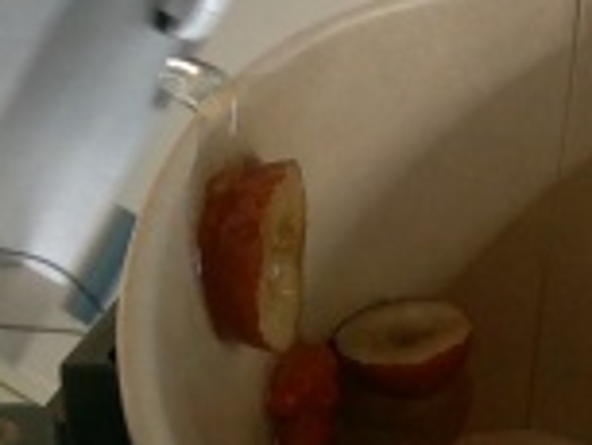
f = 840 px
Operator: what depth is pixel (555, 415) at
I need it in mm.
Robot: 151 mm
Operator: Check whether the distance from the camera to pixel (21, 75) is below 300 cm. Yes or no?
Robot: yes
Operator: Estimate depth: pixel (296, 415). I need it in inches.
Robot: 4.0 in
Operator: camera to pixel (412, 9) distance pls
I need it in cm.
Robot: 9.4 cm
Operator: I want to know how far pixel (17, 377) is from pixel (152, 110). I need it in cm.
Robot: 86.1 cm
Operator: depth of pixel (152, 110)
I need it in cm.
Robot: 225.8 cm
